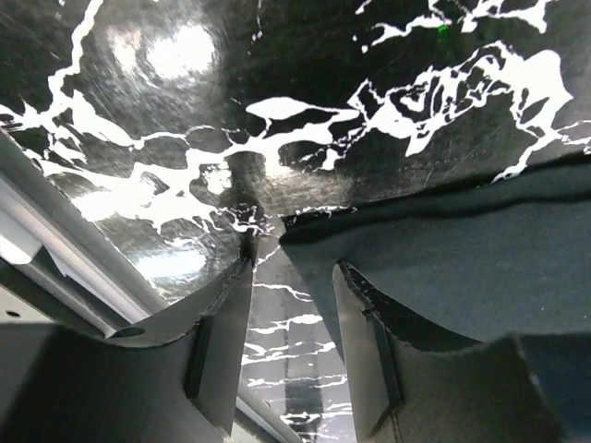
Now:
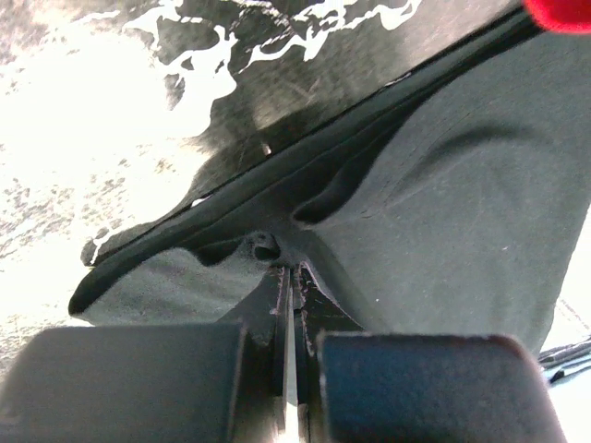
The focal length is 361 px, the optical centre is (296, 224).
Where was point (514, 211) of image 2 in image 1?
out of view
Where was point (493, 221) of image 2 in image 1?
out of view
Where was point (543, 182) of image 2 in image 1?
out of view
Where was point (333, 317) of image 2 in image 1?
on the gripper
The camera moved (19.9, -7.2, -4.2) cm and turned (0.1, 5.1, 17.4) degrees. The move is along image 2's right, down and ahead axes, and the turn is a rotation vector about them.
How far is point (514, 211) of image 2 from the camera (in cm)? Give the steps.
In image 1: out of view, so can't triangulate
Depth by eye ≈ 20.7 cm
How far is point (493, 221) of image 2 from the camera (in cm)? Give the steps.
In image 1: out of view, so can't triangulate
Depth by eye ≈ 20.9 cm
